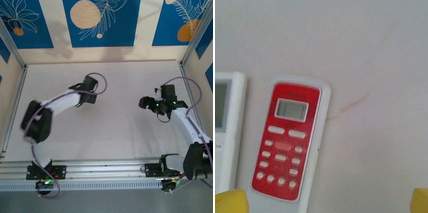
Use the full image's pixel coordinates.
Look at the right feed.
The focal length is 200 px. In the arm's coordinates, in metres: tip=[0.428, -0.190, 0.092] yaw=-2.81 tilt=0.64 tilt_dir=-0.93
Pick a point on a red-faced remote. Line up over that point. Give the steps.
Red-faced remote: pixel (289, 155)
Where the gripper would land: (349, 179)
Error right in the picture ≈ -0.048 m
Error up in the picture ≈ 0.021 m
Picture right, in the arm's axes = (cos(yaw), sin(yaw)) = (cos(-2.81), sin(-2.81)) = (-0.946, -0.326)
Picture up, in the arm's axes = (-sin(yaw), cos(yaw)) = (0.326, -0.946)
Move = error right · picture right + error up · picture up = -0.048 · (-0.946, -0.326) + 0.021 · (0.326, -0.946) = (0.052, -0.004) m
Goal = tip + move = (0.428, -0.190) + (0.052, -0.004) = (0.480, -0.194) m
Distance to move = √(0.052² + (-0.004)²) = 0.052 m
Lined up already (within 0.02 m)? 0.052 ≥ 0.02, so no
